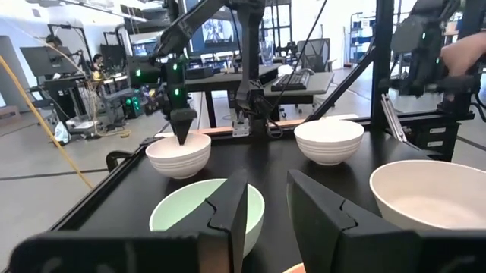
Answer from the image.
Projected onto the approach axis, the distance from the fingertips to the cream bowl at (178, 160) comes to 0.37 metres.
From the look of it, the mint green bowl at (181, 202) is 0.37 metres from the camera.
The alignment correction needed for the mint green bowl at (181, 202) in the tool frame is 0.11 metres left and 0.16 metres down.
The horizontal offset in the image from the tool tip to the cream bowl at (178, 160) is 0.15 metres left.
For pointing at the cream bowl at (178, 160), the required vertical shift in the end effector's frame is down.
